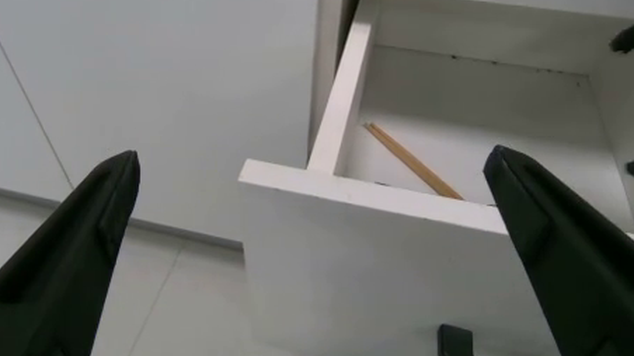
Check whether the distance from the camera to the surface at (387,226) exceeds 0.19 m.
Yes
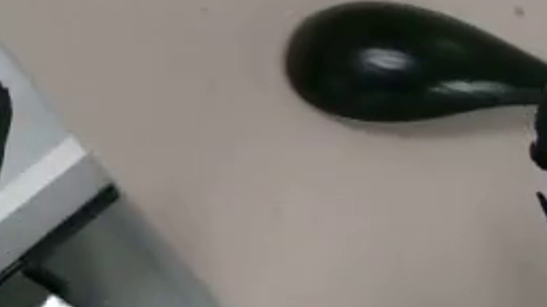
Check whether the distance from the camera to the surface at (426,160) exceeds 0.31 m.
No
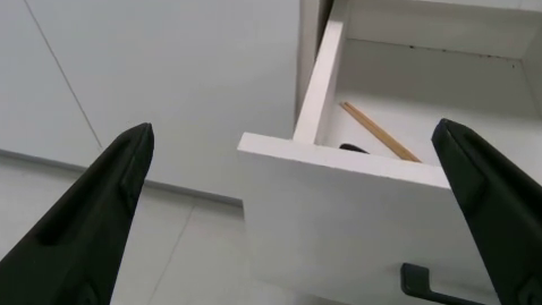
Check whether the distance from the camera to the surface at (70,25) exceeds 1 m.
No
